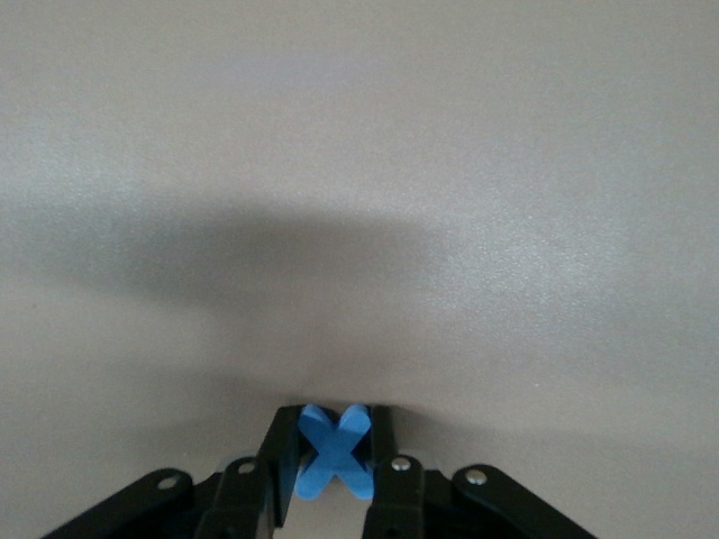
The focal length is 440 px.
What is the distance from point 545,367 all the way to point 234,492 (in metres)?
0.11

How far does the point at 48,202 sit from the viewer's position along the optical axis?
153 mm

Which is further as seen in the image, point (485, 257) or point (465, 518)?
point (485, 257)

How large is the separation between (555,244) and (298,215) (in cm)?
9.2

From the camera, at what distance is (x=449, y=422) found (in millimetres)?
158

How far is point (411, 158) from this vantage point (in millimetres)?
153

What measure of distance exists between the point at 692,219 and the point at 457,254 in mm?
85

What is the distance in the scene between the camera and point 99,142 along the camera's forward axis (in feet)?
0.50

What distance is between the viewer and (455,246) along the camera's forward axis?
155mm

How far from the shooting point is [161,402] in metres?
0.16

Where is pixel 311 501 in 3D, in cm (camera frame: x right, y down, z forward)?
(-1.8, 8.5, 15.9)

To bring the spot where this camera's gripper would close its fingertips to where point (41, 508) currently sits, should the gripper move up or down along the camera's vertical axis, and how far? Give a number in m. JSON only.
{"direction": "down", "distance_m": 0.027}

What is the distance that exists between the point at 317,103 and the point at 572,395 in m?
0.14

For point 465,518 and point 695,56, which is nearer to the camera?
point 465,518

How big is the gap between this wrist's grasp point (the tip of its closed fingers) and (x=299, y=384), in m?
0.02

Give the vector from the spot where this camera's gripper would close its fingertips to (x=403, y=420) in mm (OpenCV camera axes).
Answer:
(26, -5, -6)

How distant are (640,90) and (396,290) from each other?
111mm

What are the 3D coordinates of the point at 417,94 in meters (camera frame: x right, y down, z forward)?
(0.019, -0.062, 0.151)

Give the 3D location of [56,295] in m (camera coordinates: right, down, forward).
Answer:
(-0.110, 0.009, 0.155)

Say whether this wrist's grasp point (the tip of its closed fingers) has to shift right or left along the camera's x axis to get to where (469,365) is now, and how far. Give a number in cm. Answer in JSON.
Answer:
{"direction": "right", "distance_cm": 4.9}

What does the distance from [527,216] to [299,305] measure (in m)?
0.09

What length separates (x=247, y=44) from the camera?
5.92 inches

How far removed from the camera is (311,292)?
0.15 meters

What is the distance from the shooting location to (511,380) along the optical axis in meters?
0.16
